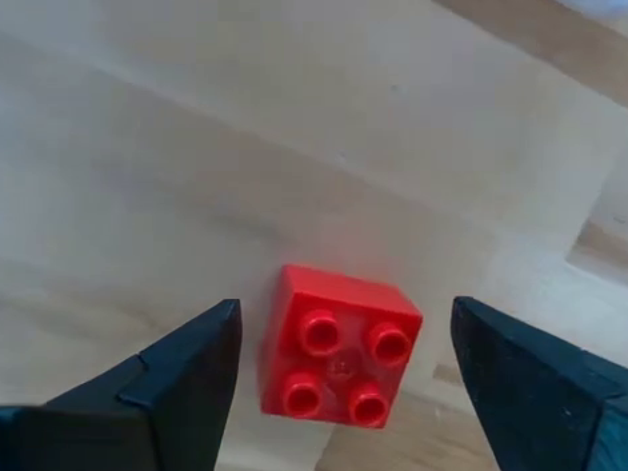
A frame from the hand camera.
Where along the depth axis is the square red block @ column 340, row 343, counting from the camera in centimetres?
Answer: The z-distance from the camera to the square red block @ column 340, row 343 is 9 centimetres.
